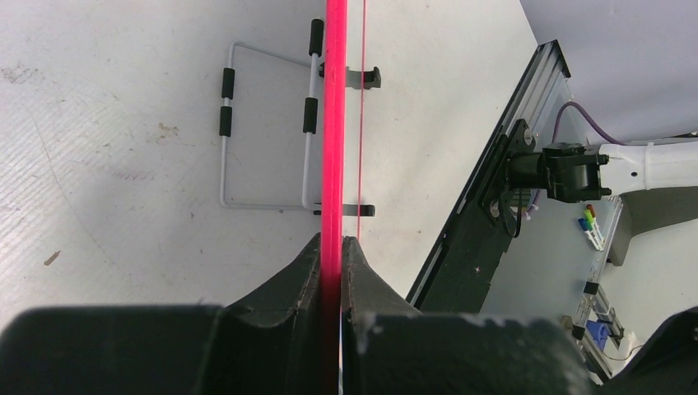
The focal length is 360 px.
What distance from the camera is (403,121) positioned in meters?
0.465

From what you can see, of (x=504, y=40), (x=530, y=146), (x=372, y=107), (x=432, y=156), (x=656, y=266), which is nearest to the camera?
(x=372, y=107)

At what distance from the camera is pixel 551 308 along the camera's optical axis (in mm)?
756

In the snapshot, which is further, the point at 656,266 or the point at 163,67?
the point at 656,266

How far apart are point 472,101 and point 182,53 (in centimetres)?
42.1

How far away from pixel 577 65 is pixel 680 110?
208mm

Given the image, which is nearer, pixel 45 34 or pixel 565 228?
pixel 45 34

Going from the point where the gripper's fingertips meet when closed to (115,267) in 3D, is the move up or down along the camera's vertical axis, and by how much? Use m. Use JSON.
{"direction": "down", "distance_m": 0.035}

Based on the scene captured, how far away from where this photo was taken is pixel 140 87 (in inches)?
11.21

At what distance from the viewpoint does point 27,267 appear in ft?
0.814

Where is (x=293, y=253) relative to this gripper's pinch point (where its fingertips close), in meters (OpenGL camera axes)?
(-0.051, -0.037, -0.226)

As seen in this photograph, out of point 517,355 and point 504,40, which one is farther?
point 504,40

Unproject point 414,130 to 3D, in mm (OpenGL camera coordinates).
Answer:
(90, 96, -478)

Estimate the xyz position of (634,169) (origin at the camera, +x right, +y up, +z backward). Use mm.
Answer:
(377, 42, -462)

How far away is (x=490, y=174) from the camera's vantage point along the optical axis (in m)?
0.579

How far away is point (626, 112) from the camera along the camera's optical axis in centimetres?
74.4

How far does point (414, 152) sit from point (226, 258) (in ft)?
0.912

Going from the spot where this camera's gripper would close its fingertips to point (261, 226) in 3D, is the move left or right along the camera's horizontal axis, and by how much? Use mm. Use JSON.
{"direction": "left", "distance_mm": 80}

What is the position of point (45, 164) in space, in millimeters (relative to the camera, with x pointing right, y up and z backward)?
(-216, 27, -252)

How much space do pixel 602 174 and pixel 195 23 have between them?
20.75 inches

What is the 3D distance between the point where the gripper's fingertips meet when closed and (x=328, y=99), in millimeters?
66

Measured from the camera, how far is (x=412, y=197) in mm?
481

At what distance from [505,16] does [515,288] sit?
0.480 meters

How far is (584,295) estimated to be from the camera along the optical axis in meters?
0.859

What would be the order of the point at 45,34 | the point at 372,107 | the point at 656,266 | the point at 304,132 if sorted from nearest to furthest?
the point at 45,34 < the point at 304,132 < the point at 372,107 < the point at 656,266

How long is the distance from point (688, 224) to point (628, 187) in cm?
230.2

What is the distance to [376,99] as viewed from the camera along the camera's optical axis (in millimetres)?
436
